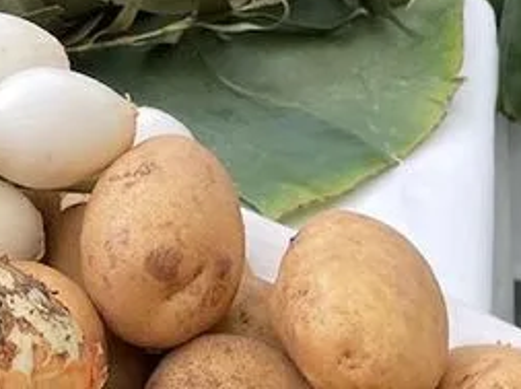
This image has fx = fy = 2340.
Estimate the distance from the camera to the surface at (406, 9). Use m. 1.46
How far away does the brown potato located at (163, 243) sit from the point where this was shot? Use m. 0.91
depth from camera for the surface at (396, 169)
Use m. 1.28
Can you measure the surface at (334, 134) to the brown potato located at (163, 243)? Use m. 0.41
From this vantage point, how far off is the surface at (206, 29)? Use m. 1.42
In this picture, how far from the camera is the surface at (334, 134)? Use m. 1.31
